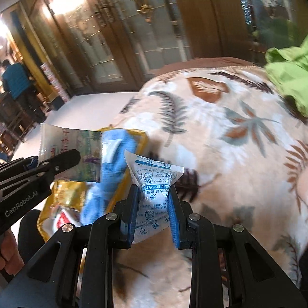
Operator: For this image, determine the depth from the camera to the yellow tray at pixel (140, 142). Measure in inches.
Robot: ~10.7 inches
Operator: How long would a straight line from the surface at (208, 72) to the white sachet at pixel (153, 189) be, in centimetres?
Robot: ~47.7 centimetres
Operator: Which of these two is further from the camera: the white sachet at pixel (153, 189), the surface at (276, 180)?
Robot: The surface at (276, 180)
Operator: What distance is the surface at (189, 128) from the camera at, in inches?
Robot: ~12.2 inches
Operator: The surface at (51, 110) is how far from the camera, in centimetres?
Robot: ~223.7 centimetres
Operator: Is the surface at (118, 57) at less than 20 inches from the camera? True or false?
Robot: False
